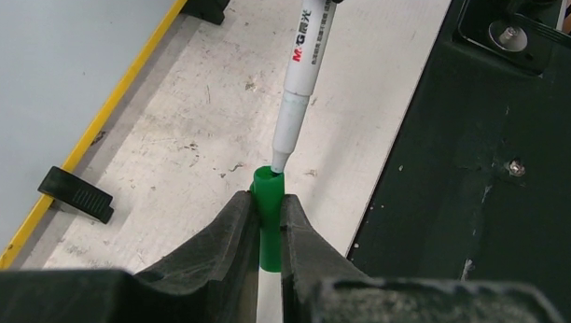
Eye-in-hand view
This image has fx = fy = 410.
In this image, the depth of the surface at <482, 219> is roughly 24.1 cm.
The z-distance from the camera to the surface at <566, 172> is 26.3 cm.
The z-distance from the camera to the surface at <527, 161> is 26.2 cm.
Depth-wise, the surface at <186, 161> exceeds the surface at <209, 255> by 14.5 cm.
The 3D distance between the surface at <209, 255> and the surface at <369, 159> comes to 17.6 cm.
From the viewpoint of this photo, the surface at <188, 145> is 23.7 cm away.
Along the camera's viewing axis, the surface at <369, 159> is 24.9 cm out.
